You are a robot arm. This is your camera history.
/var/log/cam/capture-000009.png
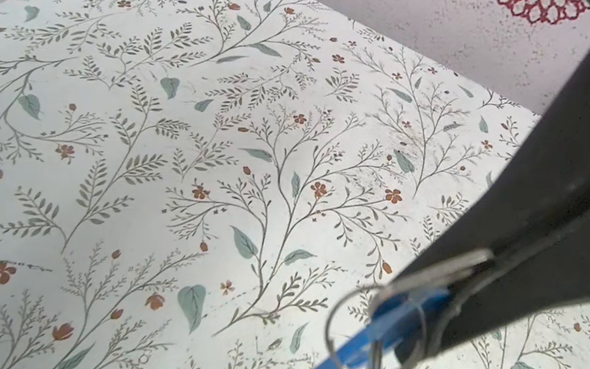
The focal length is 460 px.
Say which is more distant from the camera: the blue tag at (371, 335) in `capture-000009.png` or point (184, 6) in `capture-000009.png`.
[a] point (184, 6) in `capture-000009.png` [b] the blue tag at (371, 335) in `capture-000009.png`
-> [a]
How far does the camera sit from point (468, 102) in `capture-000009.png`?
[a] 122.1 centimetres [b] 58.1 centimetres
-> [b]
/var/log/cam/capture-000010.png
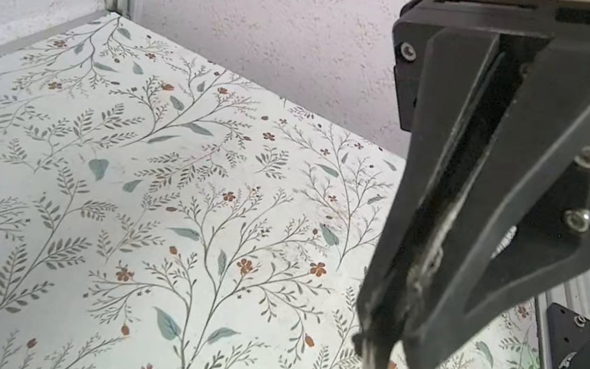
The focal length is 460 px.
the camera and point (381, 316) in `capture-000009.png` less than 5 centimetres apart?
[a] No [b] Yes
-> [a]
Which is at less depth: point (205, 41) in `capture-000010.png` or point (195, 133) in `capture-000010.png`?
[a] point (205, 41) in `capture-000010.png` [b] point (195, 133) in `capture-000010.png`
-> [b]
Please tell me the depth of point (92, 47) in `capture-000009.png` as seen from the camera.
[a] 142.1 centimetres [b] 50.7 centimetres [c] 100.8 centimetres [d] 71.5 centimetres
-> [b]
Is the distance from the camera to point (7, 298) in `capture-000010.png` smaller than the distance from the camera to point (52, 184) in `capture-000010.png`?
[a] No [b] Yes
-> [b]
